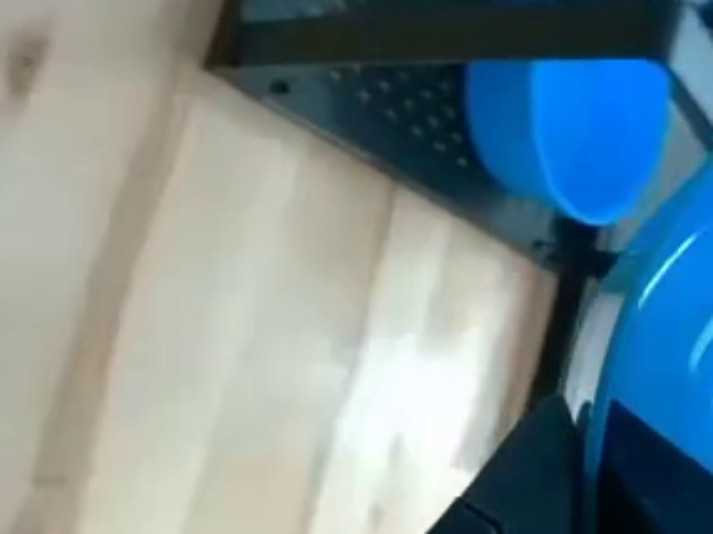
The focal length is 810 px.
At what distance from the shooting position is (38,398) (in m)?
0.241

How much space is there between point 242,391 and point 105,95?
0.343 ft

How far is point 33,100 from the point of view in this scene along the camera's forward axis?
23.3cm

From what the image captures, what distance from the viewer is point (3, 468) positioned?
236mm

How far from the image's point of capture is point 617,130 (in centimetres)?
38.7

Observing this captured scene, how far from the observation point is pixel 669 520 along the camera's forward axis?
0.067 meters

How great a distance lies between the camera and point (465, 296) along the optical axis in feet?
1.212

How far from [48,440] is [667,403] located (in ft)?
0.600

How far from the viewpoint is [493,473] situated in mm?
79

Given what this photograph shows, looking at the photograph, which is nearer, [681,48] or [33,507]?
[681,48]

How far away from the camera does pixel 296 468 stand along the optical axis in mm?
309

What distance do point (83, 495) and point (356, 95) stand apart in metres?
0.163

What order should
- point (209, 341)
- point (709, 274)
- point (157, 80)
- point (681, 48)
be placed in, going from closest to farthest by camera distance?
point (709, 274) < point (681, 48) < point (157, 80) < point (209, 341)

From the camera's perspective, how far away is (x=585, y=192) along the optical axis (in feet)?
1.208

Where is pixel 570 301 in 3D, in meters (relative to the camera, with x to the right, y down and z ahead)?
(0.114, 0.018, 0.417)

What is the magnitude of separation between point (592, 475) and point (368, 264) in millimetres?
243

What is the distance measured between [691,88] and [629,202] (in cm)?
20.7

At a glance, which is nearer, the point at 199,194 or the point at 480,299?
the point at 199,194

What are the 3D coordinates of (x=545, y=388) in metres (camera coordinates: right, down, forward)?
(0.100, 0.064, 0.413)

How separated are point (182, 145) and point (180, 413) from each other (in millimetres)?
85

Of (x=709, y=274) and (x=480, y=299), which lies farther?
(x=480, y=299)

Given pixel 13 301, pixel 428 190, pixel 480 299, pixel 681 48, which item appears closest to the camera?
pixel 681 48

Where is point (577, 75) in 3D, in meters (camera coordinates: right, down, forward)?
(0.111, -0.096, 0.394)
